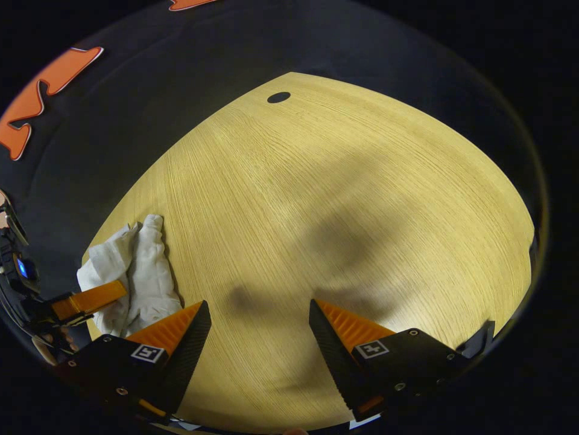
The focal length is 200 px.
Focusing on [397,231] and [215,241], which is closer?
[397,231]

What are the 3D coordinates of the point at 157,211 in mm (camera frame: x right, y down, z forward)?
(-289, -18, 355)

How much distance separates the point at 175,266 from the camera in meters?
0.27

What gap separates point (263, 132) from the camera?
13.30 inches

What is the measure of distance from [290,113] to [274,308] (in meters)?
0.38

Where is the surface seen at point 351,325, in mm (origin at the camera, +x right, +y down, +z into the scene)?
(44, 78, 103)

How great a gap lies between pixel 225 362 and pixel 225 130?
0.50m

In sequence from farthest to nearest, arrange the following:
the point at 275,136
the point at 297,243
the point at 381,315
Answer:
the point at 275,136
the point at 297,243
the point at 381,315

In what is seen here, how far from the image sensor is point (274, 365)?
165 millimetres

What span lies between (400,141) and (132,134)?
0.57 meters

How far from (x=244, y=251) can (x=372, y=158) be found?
0.22 metres

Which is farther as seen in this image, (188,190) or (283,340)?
(188,190)

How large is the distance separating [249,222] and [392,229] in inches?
7.19

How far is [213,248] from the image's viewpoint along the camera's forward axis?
26.2cm

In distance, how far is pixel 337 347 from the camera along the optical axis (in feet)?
0.27

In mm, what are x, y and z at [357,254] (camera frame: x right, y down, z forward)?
(75, 44, 197)

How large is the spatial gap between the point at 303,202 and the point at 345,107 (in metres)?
0.23

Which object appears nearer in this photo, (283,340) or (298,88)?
(283,340)

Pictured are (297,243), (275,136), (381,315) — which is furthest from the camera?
(275,136)

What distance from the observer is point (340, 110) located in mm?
297

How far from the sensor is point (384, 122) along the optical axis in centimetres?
25.6

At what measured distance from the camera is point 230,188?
30.2 centimetres

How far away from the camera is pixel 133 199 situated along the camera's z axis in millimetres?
432
